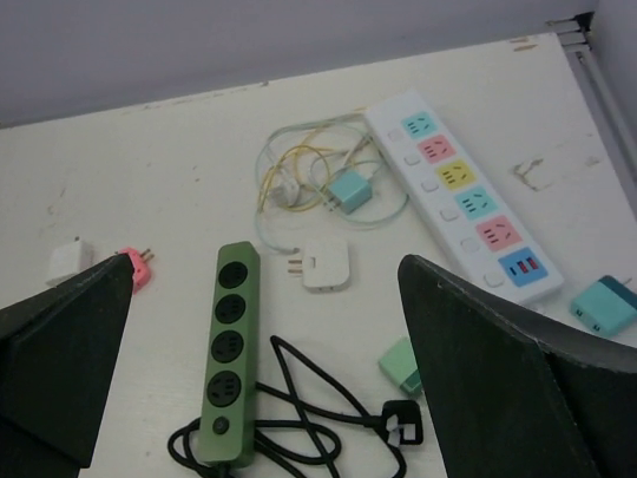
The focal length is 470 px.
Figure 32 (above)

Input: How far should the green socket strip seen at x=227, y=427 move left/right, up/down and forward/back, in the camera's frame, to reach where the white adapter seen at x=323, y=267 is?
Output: Right 10.2 cm / up 13.8 cm / forward 10.5 cm.
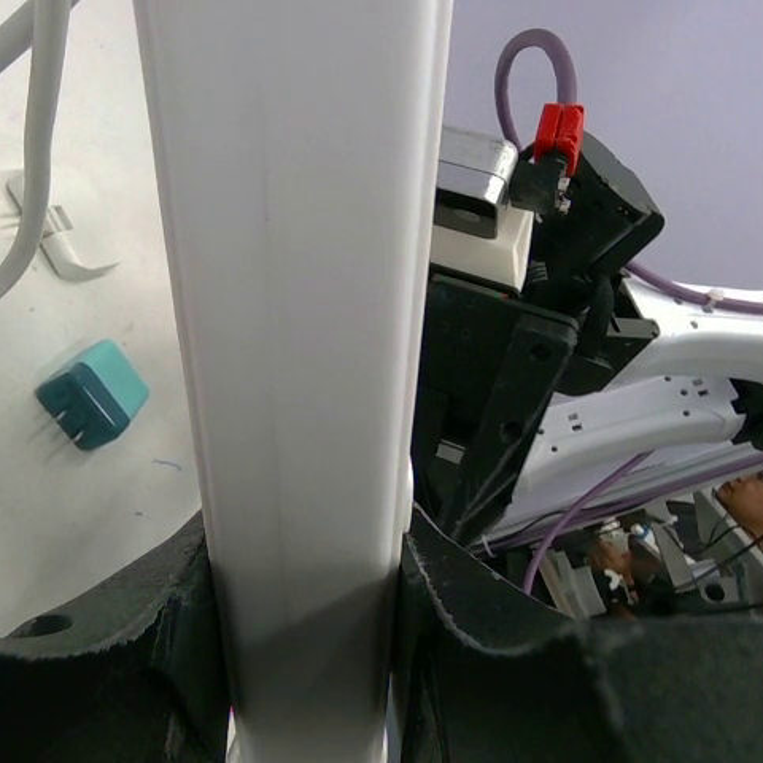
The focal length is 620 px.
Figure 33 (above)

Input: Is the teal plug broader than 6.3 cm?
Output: No.
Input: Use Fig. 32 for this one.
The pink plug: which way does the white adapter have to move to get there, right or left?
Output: Left.
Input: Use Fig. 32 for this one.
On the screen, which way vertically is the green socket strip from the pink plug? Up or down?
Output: Down.
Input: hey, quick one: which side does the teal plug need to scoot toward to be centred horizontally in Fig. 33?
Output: Right.
